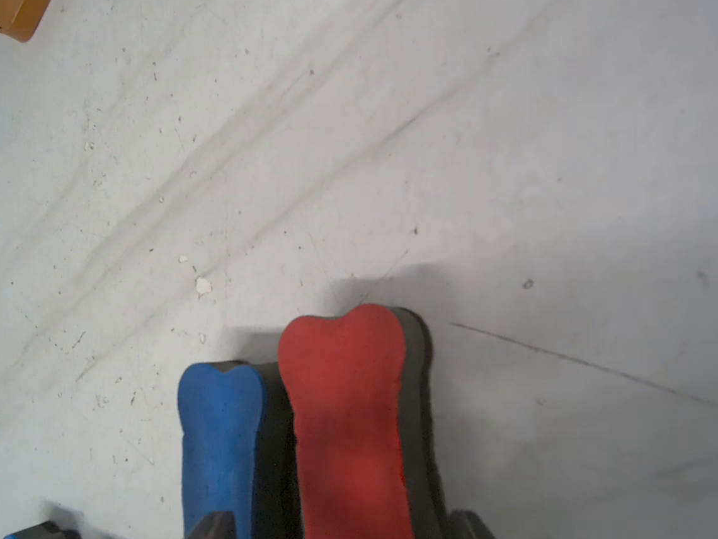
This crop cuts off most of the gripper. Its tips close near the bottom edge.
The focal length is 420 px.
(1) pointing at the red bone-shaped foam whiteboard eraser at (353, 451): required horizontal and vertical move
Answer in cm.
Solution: 0 cm to the right, 1 cm up
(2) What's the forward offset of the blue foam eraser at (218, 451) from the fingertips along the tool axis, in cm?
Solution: 3 cm
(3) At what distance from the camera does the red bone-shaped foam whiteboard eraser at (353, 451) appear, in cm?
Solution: 10 cm
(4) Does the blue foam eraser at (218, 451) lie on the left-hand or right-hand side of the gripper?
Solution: Left
